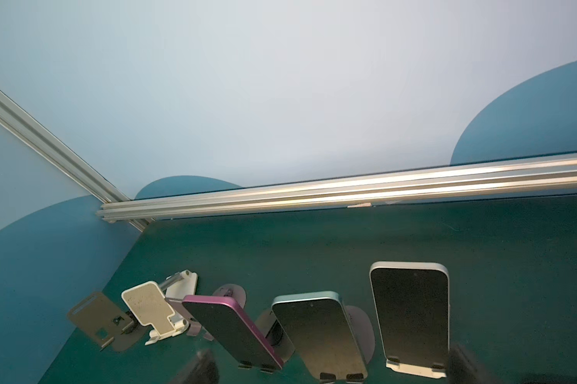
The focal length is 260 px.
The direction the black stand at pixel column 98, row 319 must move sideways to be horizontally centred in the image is right.
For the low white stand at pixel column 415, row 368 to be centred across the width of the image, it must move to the left.
